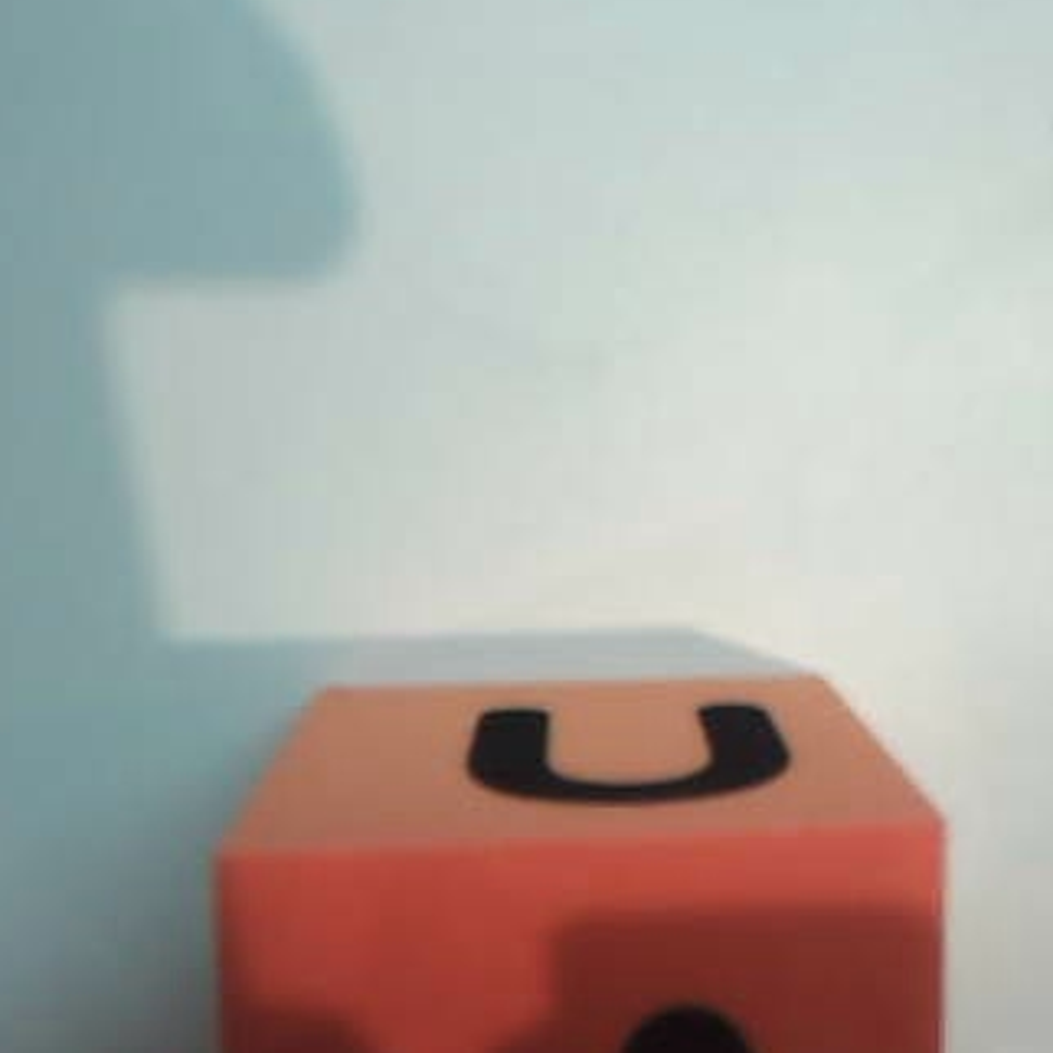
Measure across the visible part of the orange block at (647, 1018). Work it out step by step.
True span ≈ 5.2 cm
Edge pixels: (224, 1018), (940, 1018)
Apparent span = 940 - 224 = 716 px
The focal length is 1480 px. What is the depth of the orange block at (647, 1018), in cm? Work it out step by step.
Distance from the camera = focal length × true span / apparent span = 1480 × 5.2 / 716 = 10.7 cm
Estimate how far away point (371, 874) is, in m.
0.105
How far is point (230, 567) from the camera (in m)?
0.150
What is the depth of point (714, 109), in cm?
14.9
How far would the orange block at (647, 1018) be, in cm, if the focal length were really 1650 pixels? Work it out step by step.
Distance from the camera = focal length × true span / apparent span = 1650 × 5.2 / 716 = 12.0 cm
